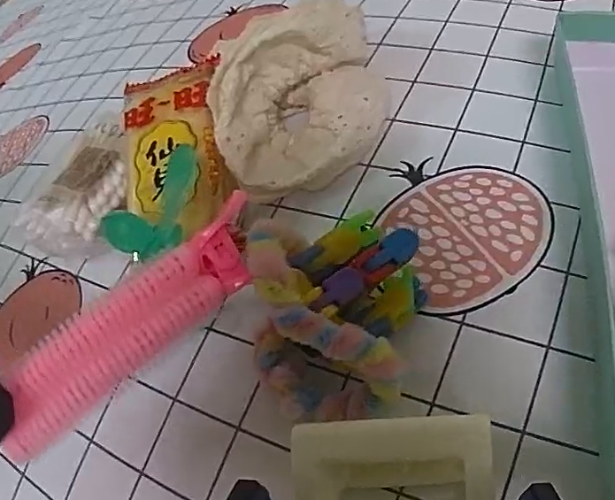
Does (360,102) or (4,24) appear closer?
(360,102)

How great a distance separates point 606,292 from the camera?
130mm

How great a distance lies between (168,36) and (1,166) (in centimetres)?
14.6

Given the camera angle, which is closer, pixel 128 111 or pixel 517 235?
pixel 517 235

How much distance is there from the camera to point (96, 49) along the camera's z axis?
0.398 m

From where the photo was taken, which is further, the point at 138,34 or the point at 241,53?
the point at 138,34

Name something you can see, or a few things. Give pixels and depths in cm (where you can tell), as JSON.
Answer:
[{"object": "cream fluffy scrunchie", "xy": [299, 105], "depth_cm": 22.7}, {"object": "teal box", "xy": [591, 273]}, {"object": "cream plastic clip", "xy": [392, 442], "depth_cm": 12.4}]

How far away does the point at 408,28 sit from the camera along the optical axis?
279mm

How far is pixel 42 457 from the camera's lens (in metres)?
0.190

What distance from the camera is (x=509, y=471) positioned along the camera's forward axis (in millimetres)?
137

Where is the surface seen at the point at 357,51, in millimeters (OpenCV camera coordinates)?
(20, -91, 236)

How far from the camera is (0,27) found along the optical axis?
590 mm

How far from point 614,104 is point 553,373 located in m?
0.129

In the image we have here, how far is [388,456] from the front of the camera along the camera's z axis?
0.123m

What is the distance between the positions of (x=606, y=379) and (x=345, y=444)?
0.239ft

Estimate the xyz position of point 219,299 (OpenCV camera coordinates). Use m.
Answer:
(-0.027, 0.014, 0.163)

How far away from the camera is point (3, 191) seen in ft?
1.044

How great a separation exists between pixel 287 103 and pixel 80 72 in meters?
0.239
